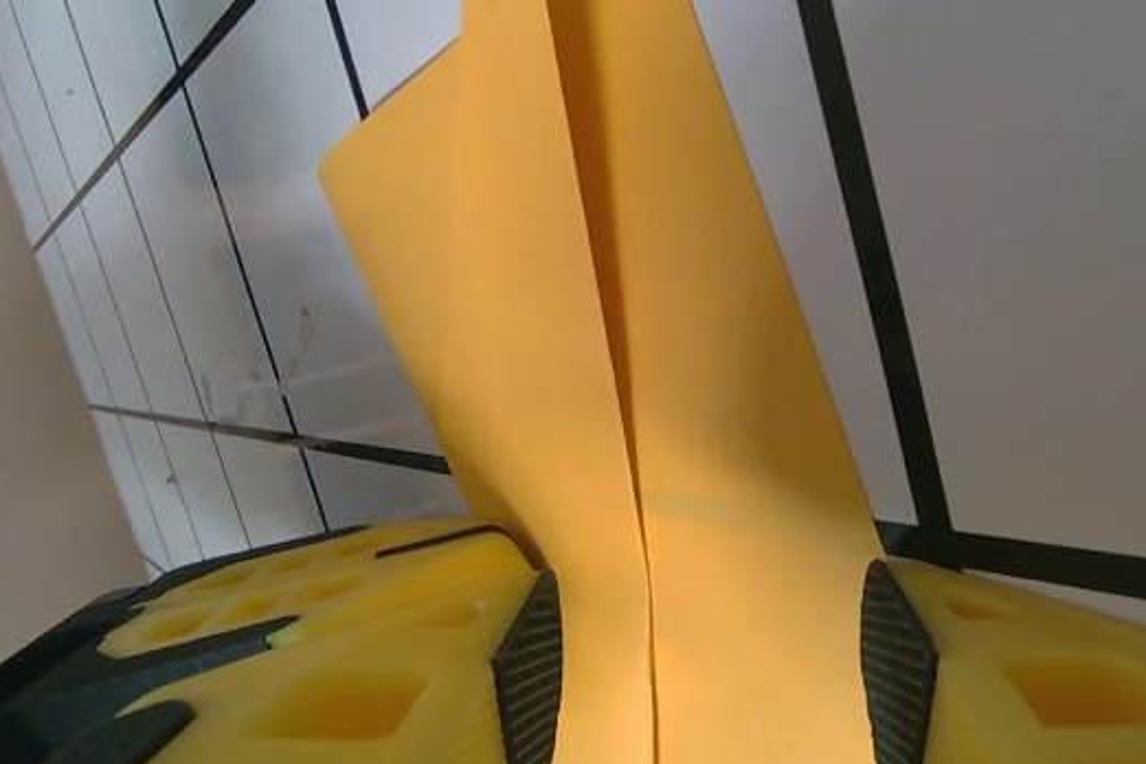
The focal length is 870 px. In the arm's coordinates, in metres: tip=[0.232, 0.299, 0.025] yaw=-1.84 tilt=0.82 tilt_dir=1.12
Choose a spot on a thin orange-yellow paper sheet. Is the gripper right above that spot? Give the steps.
Thin orange-yellow paper sheet: at (453, 192)
Where the gripper would land: (793, 556)
Gap right in the image ≈ -0.066 m
Gap up in the image ≈ 0.035 m
Image right, in the arm's axes = (cos(yaw), sin(yaw)) = (cos(-1.84), sin(-1.84)) = (-0.266, -0.964)
Image up, in the arm's axes = (-sin(yaw), cos(yaw)) = (0.964, -0.266)
Move = gap right × image right + gap up × image up = -0.066 × (-0.266, -0.964) + 0.035 × (0.964, -0.266) = (0.051, 0.054) m
New position = tip + move = (0.232, 0.299) + (0.051, 0.054) = (0.283, 0.353) m
Distance to move = √(0.051² + 0.054²) = 0.074 m
Lined up (within 0.02 m)? 0.074 ≥ 0.02, so no
